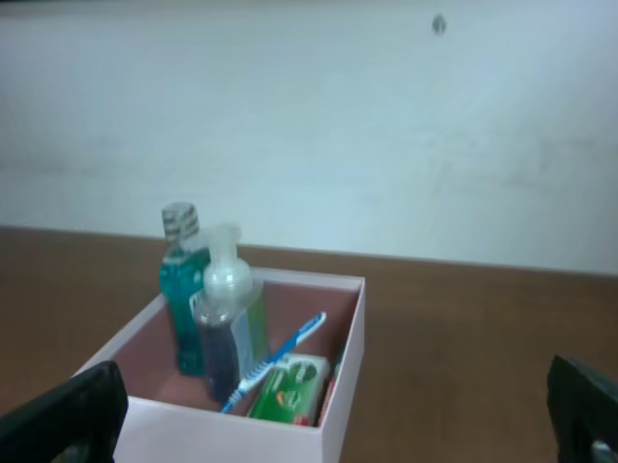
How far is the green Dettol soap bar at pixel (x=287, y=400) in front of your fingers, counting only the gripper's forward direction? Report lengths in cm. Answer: ~20 centimetres
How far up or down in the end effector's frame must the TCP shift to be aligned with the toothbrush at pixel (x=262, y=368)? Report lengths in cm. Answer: down 22 centimetres
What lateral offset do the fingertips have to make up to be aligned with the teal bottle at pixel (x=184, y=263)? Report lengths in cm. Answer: left 13 centimetres
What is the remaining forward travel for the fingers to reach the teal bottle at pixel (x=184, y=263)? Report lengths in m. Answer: ~0.27 metres
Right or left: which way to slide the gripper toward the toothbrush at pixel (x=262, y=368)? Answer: left
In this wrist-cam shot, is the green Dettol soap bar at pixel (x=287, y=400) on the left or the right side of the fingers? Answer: left
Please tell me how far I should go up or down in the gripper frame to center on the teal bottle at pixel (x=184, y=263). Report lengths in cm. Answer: down 12 centimetres
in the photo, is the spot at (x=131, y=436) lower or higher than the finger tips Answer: lower
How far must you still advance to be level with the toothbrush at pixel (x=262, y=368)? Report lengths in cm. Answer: ~24 centimetres
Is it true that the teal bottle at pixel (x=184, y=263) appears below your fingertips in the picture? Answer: no
